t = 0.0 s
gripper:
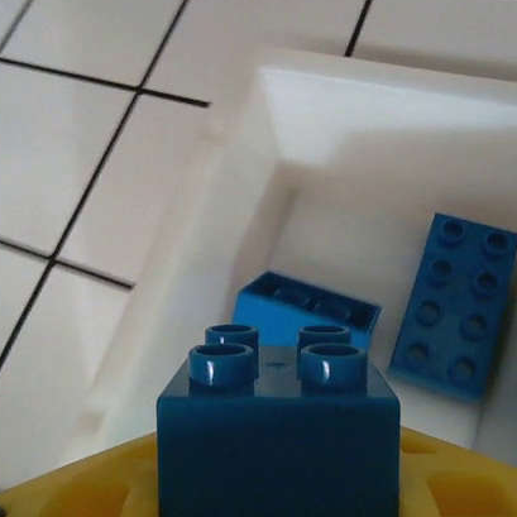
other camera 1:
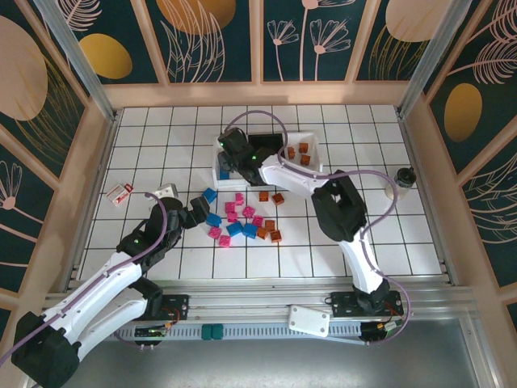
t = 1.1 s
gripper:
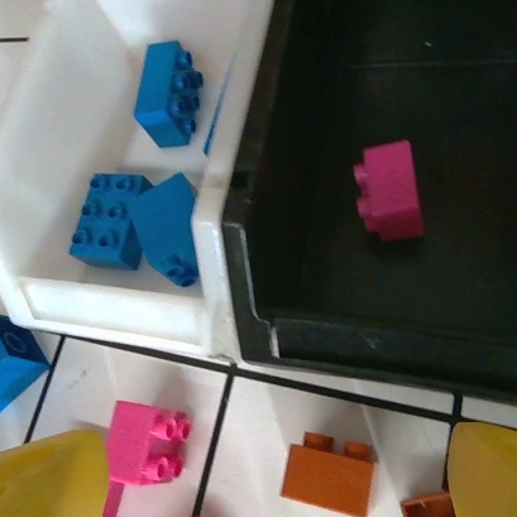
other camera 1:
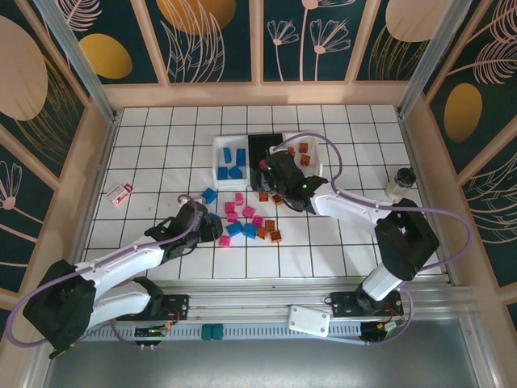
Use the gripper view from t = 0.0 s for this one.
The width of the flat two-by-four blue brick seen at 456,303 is 3 centimeters.
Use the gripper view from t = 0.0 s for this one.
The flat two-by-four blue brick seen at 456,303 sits 18 centimeters from the camera.
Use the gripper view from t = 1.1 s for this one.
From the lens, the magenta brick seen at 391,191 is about 20 centimeters away.
